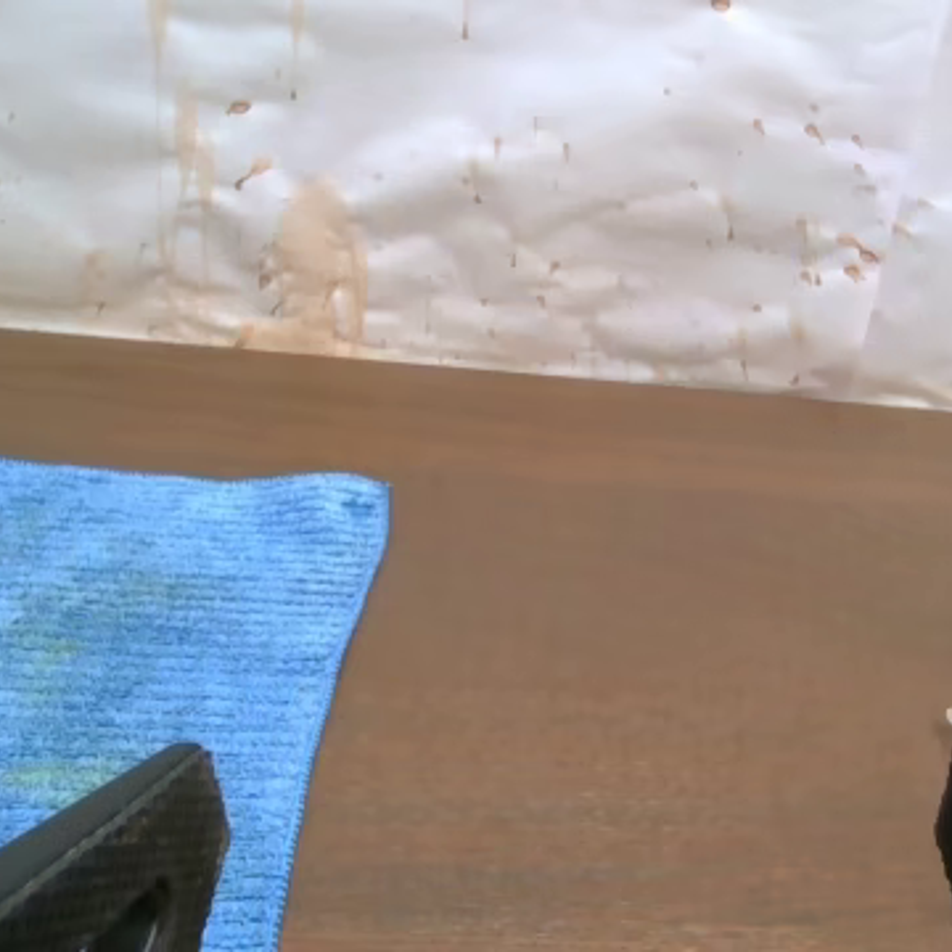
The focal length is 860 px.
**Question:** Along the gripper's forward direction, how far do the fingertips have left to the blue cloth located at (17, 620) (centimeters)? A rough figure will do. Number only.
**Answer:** 19

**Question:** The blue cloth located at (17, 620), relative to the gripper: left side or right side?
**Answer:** left

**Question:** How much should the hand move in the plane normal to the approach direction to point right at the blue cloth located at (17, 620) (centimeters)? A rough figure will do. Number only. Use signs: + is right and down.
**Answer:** [-23, 13]

